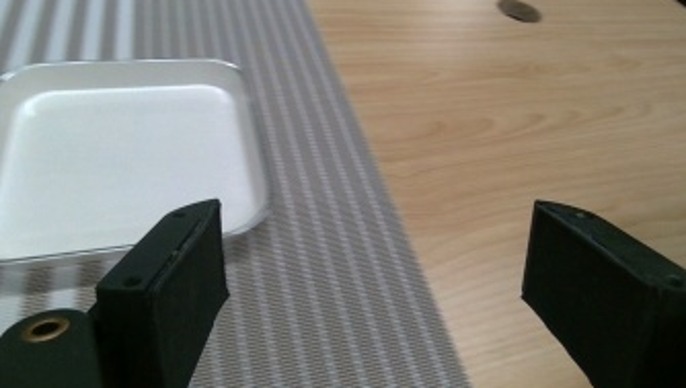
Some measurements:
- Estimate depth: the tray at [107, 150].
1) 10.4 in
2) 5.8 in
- 1) 10.4 in
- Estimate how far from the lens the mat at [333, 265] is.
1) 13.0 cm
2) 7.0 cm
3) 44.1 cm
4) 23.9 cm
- 4) 23.9 cm
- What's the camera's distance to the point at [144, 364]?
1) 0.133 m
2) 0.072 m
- 2) 0.072 m
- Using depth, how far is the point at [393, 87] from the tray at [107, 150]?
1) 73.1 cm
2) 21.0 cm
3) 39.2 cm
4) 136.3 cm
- 2) 21.0 cm
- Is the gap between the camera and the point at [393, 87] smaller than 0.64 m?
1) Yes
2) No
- 1) Yes
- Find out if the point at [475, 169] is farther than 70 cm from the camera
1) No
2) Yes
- 1) No
